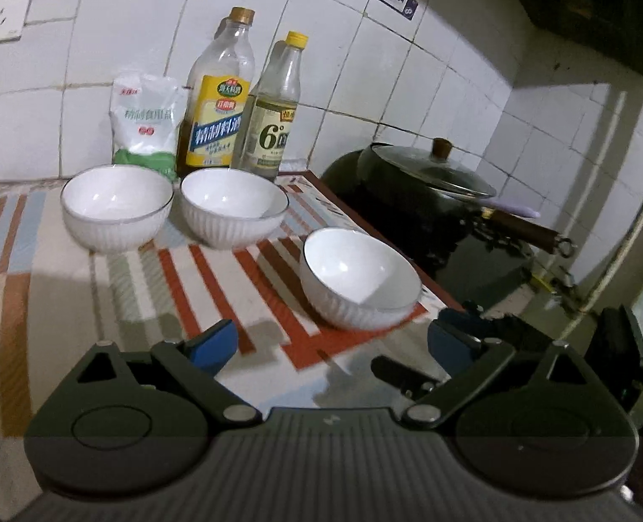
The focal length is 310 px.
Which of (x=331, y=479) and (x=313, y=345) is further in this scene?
(x=313, y=345)

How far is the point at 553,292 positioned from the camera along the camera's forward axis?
81.2 centimetres

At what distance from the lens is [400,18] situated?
0.474 metres

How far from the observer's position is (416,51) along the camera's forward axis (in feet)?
1.809

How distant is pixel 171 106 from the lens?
35.6cm

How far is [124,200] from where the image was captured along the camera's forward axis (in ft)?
0.953

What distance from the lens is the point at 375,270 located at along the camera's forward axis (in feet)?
1.081

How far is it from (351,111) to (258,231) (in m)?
0.403

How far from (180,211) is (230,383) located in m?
0.237

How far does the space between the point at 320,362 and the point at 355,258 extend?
0.124 meters

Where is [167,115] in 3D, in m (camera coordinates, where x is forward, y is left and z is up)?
(0.355, 0.210, 0.195)

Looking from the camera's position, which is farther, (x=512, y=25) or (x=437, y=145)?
(x=512, y=25)

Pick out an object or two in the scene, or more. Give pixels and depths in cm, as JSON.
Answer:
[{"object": "black lidded wok", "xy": [427, 192], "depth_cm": 46.1}, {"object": "white bag", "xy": [143, 116], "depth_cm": 34.4}, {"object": "vinegar bottle", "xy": [274, 112], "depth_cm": 41.7}, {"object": "oil bottle", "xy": [219, 95], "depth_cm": 35.4}]

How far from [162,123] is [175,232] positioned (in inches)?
6.56

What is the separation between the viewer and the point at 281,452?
0.162 feet

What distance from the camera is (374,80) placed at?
0.553 m

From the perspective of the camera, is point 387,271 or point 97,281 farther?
point 387,271

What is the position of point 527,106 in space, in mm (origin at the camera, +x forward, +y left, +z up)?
(840, -732, 546)
